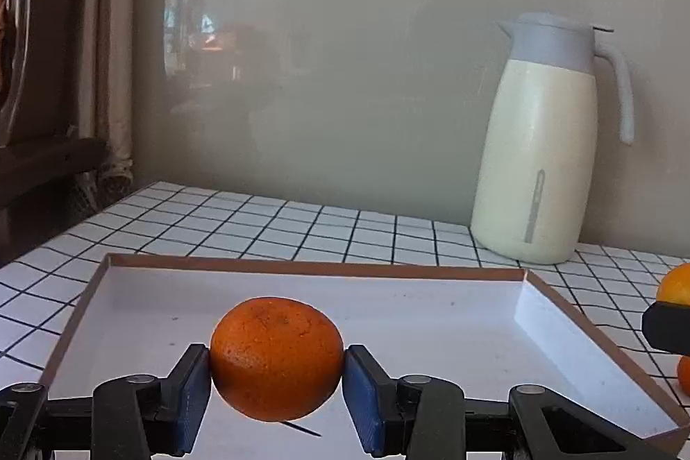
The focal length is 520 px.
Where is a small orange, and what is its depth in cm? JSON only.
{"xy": [276, 352], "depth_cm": 13.3}
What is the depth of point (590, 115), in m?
0.488
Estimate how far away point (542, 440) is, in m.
0.074
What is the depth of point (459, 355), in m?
0.347
